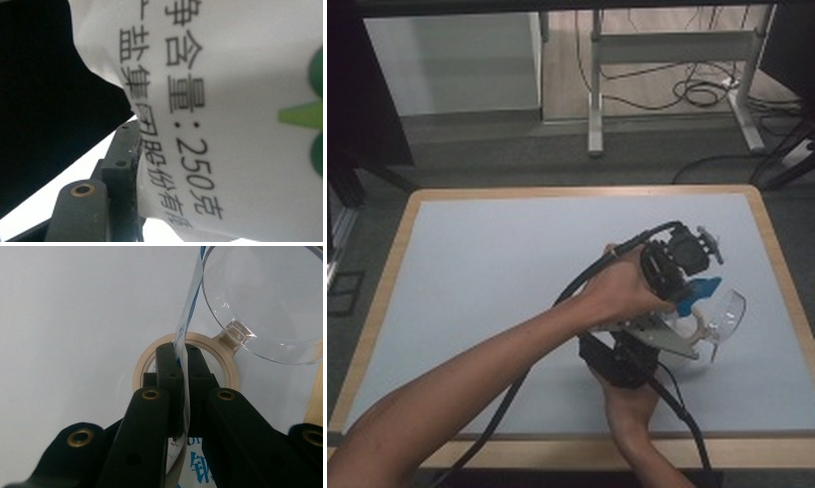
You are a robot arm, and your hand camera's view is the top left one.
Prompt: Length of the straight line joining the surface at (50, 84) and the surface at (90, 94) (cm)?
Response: about 15.5 cm

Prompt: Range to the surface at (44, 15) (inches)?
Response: about 37.8 in

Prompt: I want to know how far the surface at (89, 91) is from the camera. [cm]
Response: about 109.8 cm

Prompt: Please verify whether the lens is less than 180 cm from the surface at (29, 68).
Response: yes

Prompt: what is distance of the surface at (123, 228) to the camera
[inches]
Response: about 3.6 in

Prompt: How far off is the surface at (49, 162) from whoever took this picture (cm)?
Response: about 101.5 cm

